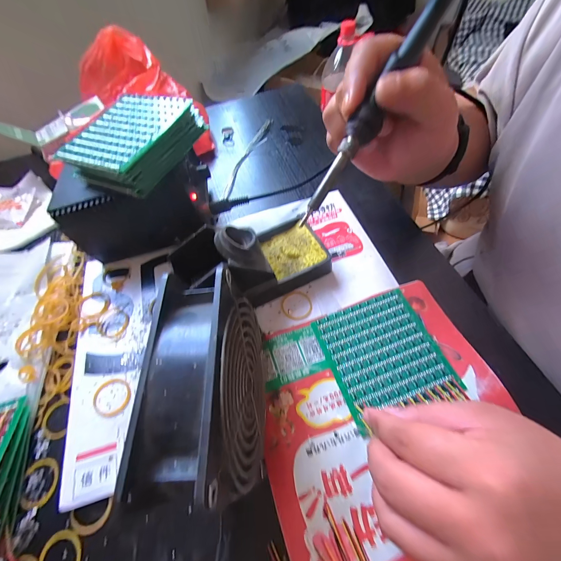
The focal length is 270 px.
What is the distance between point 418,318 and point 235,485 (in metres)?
0.200

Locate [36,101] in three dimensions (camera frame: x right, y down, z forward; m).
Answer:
(-0.421, -0.310, 0.468)

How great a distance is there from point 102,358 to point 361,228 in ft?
1.008

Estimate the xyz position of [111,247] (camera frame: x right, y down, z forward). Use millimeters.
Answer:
(-189, -37, 304)

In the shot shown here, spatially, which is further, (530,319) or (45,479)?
(530,319)

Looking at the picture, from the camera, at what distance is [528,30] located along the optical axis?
9.55 inches

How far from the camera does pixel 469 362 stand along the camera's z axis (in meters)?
0.231

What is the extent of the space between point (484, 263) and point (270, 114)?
0.411 meters

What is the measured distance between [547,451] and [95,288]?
1.305 ft

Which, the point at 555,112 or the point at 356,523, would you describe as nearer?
the point at 356,523

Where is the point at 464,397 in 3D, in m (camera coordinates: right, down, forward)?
(0.146, 0.092, 0.215)

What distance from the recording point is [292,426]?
22.0cm

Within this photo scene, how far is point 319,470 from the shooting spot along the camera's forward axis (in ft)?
0.656

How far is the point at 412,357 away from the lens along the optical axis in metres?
0.237

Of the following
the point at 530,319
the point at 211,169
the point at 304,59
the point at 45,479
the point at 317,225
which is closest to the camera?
the point at 45,479

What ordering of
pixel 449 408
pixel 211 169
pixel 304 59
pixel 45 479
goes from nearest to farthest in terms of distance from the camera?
pixel 449 408
pixel 45 479
pixel 211 169
pixel 304 59

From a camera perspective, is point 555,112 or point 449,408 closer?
point 449,408

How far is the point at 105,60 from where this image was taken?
457mm

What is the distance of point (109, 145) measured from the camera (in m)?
0.239

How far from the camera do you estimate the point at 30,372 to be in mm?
255

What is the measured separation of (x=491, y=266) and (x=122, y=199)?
0.402 meters

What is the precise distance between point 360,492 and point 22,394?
11.78 inches

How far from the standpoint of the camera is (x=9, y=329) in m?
0.288
